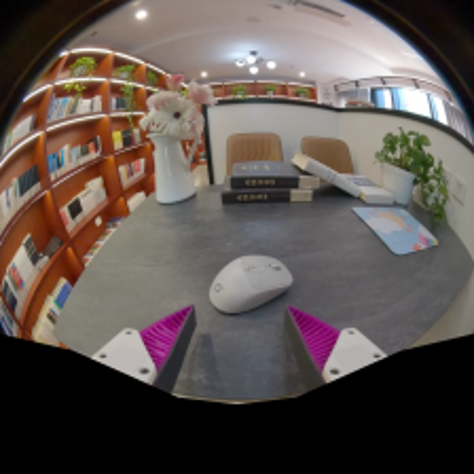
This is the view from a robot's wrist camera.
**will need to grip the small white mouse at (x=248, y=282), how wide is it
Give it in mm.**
61 mm

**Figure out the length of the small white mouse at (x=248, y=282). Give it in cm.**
9.9 cm

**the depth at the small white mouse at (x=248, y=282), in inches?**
8.0 in

